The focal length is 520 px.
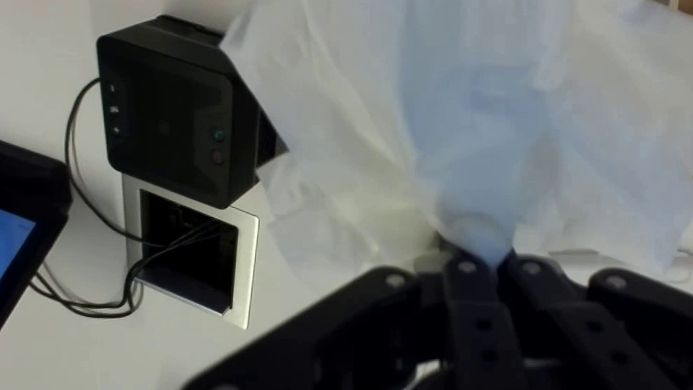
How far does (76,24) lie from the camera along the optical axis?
478 mm

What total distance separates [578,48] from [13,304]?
531mm

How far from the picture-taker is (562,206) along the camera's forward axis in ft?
0.467

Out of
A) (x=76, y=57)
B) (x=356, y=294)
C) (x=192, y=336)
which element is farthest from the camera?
(x=192, y=336)

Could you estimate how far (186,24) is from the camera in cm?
42.7

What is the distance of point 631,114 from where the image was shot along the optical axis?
0.142m

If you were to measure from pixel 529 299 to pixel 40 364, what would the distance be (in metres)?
0.892

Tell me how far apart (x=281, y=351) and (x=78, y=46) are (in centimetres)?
48.6

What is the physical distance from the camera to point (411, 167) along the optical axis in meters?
0.134

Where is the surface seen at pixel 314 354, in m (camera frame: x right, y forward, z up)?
(-0.006, 0.096, -0.030)

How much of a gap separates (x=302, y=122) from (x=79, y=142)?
1.564 ft

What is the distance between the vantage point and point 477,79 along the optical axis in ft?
0.446

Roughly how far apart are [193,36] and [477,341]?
376mm

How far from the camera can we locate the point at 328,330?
10.3cm

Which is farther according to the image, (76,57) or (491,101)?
(76,57)

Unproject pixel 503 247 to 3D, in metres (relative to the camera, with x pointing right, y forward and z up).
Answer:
(0.042, 0.135, -0.014)

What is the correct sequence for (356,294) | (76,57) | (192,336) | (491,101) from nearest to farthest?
(356,294) < (491,101) < (76,57) < (192,336)

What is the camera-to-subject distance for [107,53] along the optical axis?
38.9 cm

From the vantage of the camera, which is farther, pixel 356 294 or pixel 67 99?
pixel 67 99

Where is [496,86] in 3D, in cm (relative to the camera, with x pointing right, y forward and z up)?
(4.1, 13.7, 2.9)

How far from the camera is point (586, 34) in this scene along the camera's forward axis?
0.464 feet

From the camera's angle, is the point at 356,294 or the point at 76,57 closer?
the point at 356,294

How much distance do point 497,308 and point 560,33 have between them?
0.080 metres
